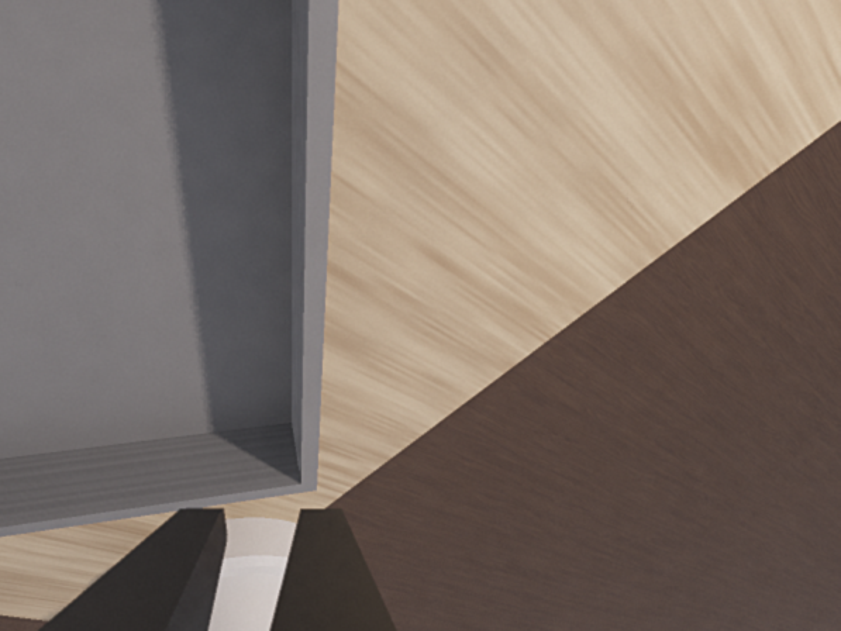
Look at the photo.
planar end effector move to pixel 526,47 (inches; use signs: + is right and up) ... +2, +2
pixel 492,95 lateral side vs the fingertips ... right
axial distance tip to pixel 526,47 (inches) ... 4
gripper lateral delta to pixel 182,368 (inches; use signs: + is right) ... -2
